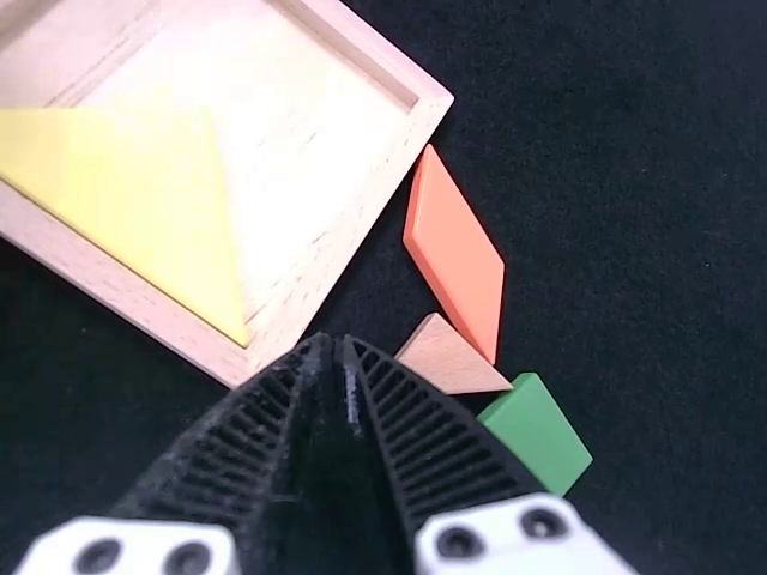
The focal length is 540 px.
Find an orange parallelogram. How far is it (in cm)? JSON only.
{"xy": [456, 252], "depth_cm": 17.9}
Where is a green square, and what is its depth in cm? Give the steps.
Location: (539, 433)
Edge pixels: (504, 393), (583, 472)
Apparent size = sqrt((583 - 504)**2 + (472 - 393)**2) = 112 px
Physical size ~ 3.6 cm
Depth = focal length * physical size / apparent size = 540 * 3.6 / 112 = 17.4 cm
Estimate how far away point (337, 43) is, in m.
0.183
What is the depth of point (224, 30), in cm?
17.1
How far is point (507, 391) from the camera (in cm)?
17.2
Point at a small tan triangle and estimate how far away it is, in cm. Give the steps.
Location: (450, 361)
Edge pixels: (413, 333), (482, 392)
Apparent size = sqrt((482 - 413)**2 + (392 - 333)**2) = 91 px
Physical size ~ 2.8 cm
Depth = focal length * physical size / apparent size = 540 * 2.8 / 91 = 16.6 cm
